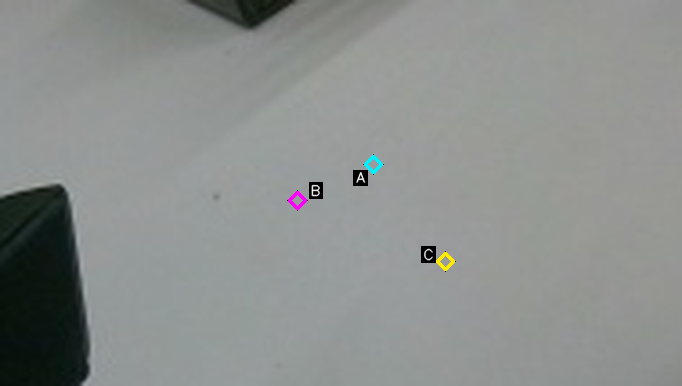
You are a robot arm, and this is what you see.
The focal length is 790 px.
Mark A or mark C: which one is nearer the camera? Mark C.
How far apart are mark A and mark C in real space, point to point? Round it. Roughly 0.05 m.
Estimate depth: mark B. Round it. Roughly 0.22 m.
